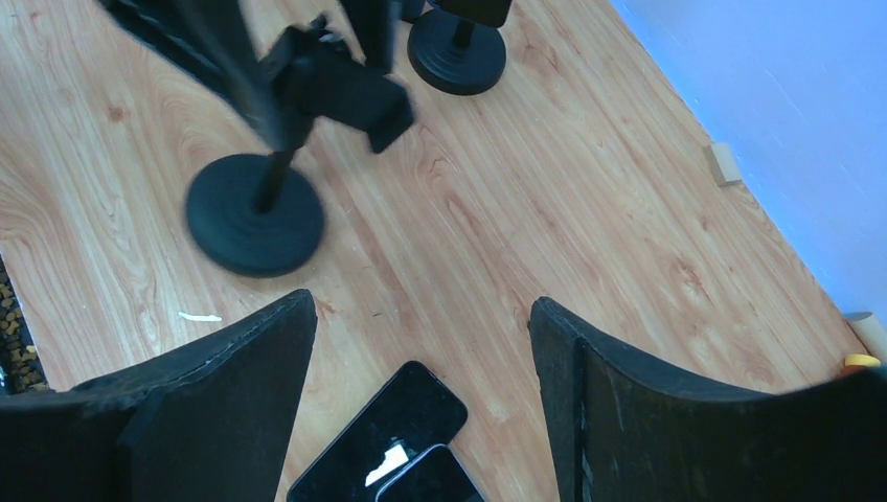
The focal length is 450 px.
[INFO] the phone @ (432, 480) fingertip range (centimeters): 26.2
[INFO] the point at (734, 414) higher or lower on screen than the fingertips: lower
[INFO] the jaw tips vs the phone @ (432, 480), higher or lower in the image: higher
